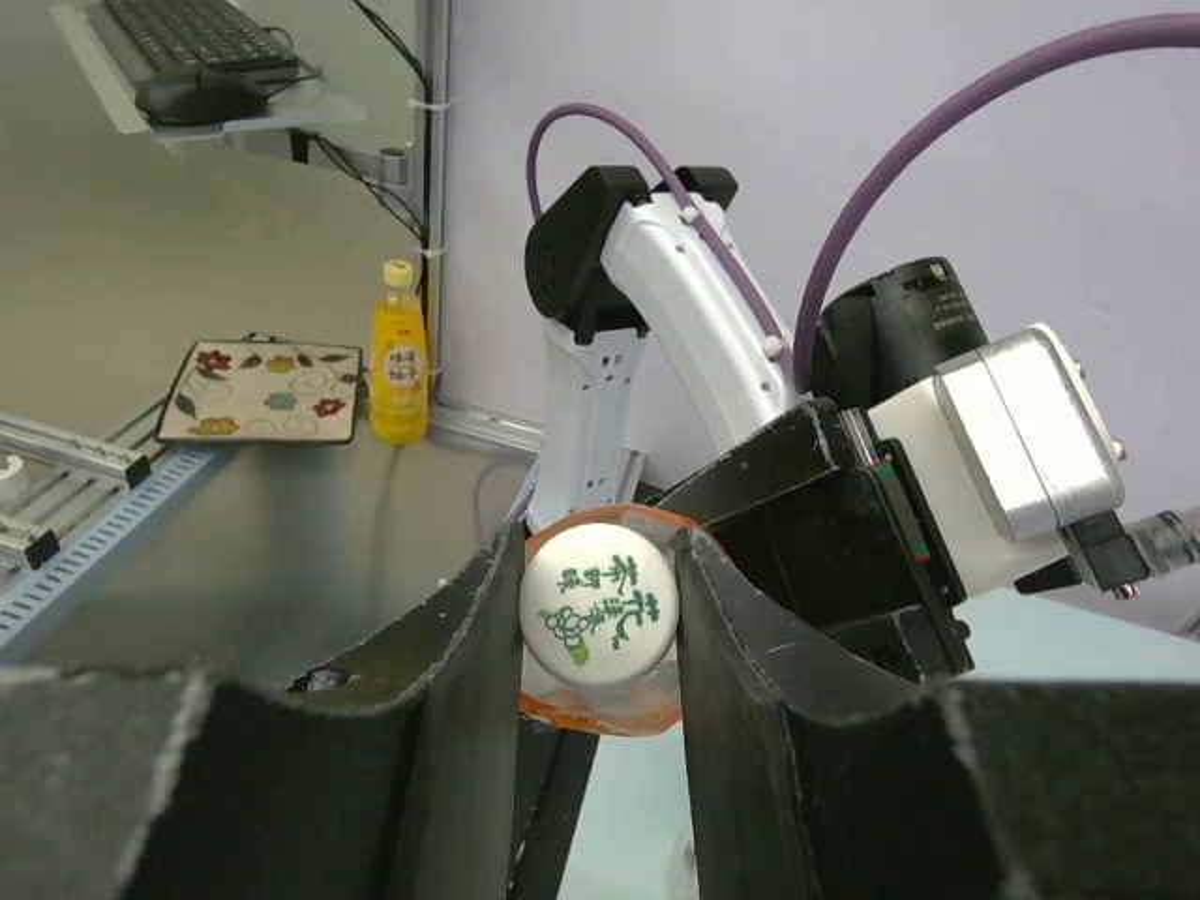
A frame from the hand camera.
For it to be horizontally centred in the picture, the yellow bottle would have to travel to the right.
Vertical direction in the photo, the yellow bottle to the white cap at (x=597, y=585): down.
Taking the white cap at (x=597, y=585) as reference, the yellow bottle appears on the left side in the photo.
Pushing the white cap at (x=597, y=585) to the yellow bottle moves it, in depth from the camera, farther
